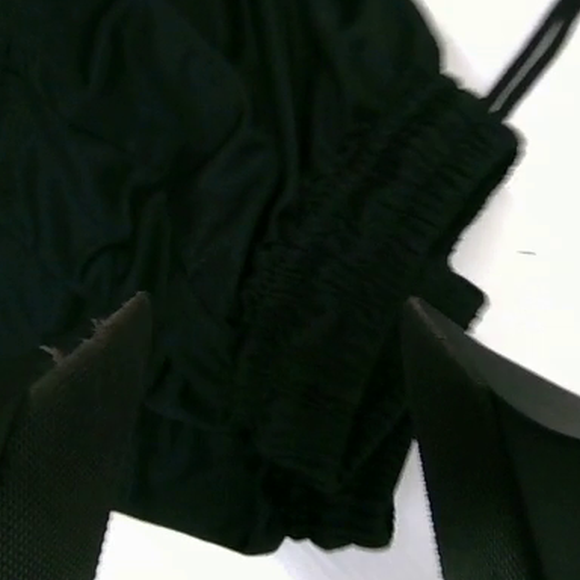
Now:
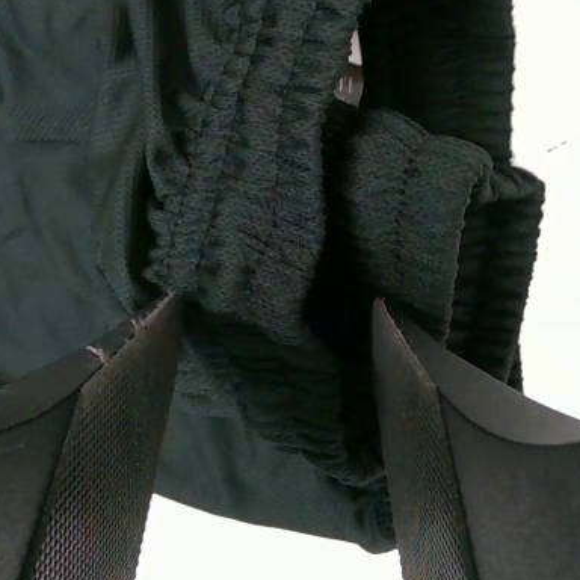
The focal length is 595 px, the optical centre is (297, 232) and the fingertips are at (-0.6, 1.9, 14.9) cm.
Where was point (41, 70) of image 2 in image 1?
[138, 84]
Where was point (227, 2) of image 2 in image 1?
[353, 132]
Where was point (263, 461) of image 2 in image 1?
[179, 465]
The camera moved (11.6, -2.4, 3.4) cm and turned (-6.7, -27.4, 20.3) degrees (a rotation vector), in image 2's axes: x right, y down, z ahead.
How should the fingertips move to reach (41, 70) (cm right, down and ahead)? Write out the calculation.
Match in image 1: (138, 84)
Lens distortion: small
With the camera's turn undone = (138, 84) rotated by (6.7, 27.4, -20.3) degrees = (367, 29)
Parallax in x = 367 - 41 = 326 px
Pixels from centre = 367 - 297 = 70 px
Depth = (focal length * move right - pixels from centre * move ahead) / parallax = (595 * 11.6 - 70 * 3.4) / 326 = (6902 - 238) / 326 = 6664 / 326 = 20.4 cm
Right of the camera = (x - centre x) * depth / focal length = (41 - 297) * 20.4 / 595 = -8.8 cm
Down from the camera = (y - centre y) * depth / focal length = (70 - 232) * 20.4 / 595 = -5.6 cm
Offset = (right, down, depth) - fingertips = (-8.8, -5.6, 20.4) - (-0.6, 1.9, 14.9) = (-8.2, -7.5, 5.5) cm
Between the fingers? no
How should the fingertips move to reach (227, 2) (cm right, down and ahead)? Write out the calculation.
Match in image 1: (353, 132)
Lens distortion: small
With the camera's turn undone = (353, 132) rotated by (6.7, 27.4, -20.3) degrees = (616, -37)
Parallax in x = 616 - 227 = 389 px
Pixels from centre = 616 - 297 = 319 px
Depth = (focal length * move right - pixels from centre * move ahead) / parallax = (595 * 11.6 - 319 * 3.4) / 389 = (6902 - 1084.6) / 389 = 5817.4 / 389 = 15.0 cm
Right of the camera = (x - centre x) * depth / focal length = (227 - 297) * 15.0 / 595 = -1.8 cm
Down from the camera = (y - centre y) * depth / focal length = (2 - 232) * 15.0 / 595 = -5.8 cm
Offset = (right, down, depth) - fingertips = (-1.8, -5.8, 15.0) - (-0.6, 1.9, 14.9) = (-1.2, -7.7, 0.1) cm
Between the fingers? no
